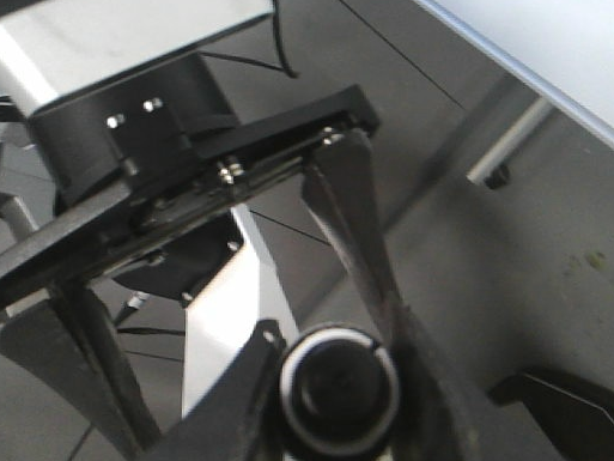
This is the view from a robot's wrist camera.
greater camera distance (the spot at x=237, y=223, the spot at x=535, y=295):
the spot at x=535, y=295
the spot at x=128, y=392 depth (from camera):
23.5 centimeters
estimated depth of the spot at x=298, y=155:
22.3 centimeters
estimated 3D distance, the spot at x=96, y=105 to the spot at x=128, y=392:
11.3 centimeters
more remote of the spot at x=388, y=290 and the spot at x=96, y=105:
the spot at x=388, y=290
camera-to-spot at x=403, y=70 distance:
108.4 centimeters
the spot at x=237, y=223 → the spot at x=535, y=295 length:
75.7 centimeters
